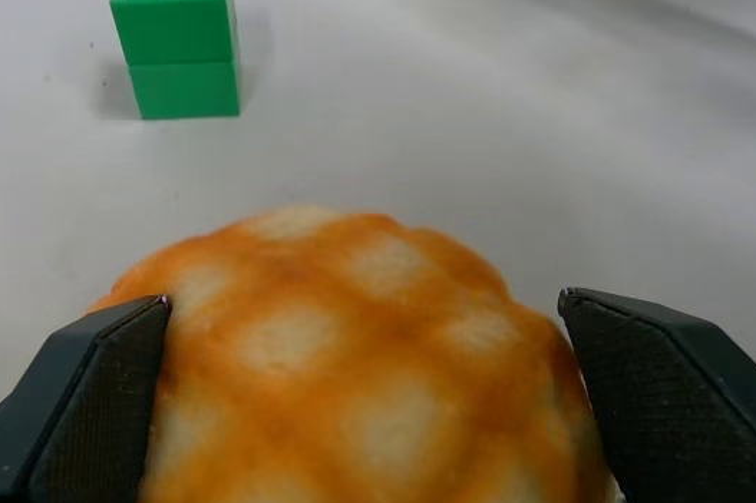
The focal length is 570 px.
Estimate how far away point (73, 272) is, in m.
0.14
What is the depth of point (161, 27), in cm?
15.5
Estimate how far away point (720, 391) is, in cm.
6.3
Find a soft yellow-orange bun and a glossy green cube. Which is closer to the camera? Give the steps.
Soft yellow-orange bun: at (376, 450), depth: about 6.8 cm
Glossy green cube: at (171, 2), depth: about 15.1 cm
Depths: 6.8 < 15.1
Closer to the camera: soft yellow-orange bun
